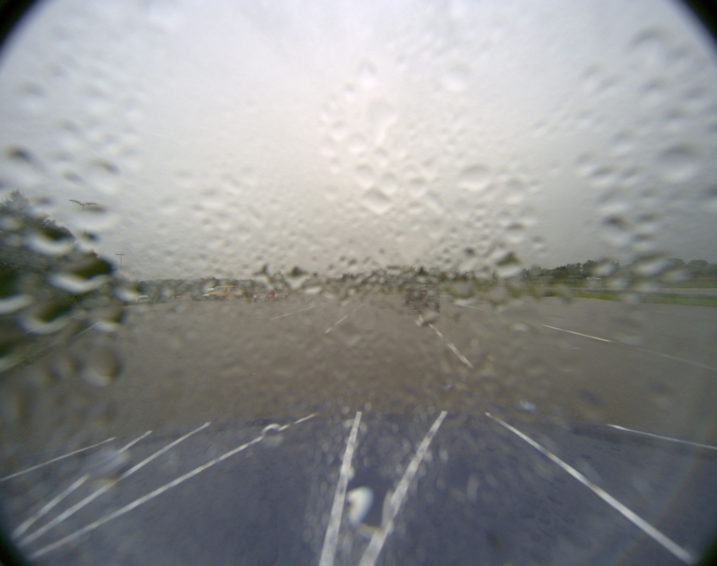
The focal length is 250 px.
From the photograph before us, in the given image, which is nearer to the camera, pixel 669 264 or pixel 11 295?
pixel 11 295

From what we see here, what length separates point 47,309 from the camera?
13052 millimetres

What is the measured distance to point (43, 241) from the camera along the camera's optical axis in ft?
39.8

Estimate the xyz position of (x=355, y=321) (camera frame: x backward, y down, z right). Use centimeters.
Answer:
(-1134, 161, -19)

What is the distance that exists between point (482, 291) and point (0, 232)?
3525cm

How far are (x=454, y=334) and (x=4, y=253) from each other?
1937 cm

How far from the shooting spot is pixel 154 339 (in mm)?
8475

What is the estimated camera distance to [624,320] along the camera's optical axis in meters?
9.10

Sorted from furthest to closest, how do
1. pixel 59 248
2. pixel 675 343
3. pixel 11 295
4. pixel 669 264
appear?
pixel 669 264
pixel 59 248
pixel 11 295
pixel 675 343

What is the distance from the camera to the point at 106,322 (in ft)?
44.4

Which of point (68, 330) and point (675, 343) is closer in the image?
point (675, 343)

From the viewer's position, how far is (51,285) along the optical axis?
1381cm

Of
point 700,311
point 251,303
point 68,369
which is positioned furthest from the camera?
point 251,303

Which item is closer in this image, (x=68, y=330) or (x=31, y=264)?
(x=68, y=330)

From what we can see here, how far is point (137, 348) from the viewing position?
736cm

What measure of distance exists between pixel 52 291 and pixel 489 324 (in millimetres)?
22325

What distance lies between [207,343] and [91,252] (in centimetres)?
1990

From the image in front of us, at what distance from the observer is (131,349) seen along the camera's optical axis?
7311 millimetres

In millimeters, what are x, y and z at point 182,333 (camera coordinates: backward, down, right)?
(-9606, 1825, -6775)

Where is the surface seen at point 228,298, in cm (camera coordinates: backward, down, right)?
(-3835, 188, -1997)

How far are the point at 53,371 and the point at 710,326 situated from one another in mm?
17178

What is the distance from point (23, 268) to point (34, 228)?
79.7 inches

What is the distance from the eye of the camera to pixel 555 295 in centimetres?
2045
